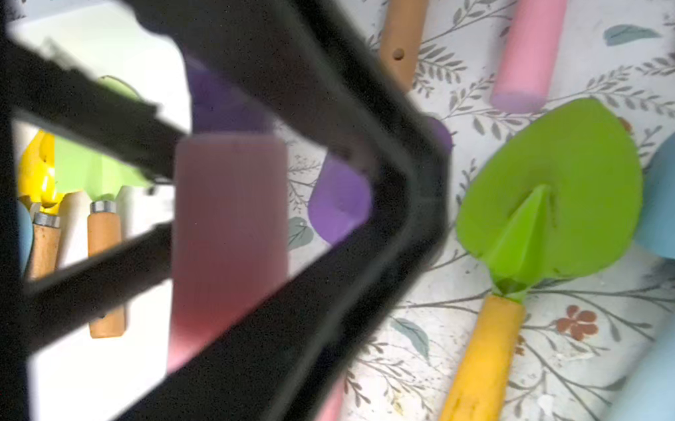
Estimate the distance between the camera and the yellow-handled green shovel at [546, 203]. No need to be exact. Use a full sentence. The range from the camera to the yellow-handled green shovel at [546, 203] is 24 cm.
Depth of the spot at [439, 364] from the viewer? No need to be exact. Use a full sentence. In this image, the depth of the spot at [439, 364] is roughly 25 cm.
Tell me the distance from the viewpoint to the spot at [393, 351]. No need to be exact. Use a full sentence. The spot at [393, 351] sits 25 cm from the camera.
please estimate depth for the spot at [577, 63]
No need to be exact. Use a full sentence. The spot at [577, 63] appears at a camera distance of 28 cm.
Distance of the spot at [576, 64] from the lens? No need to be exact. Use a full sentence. The camera depth at the spot at [576, 64] is 28 cm.
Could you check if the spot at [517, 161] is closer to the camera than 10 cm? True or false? false
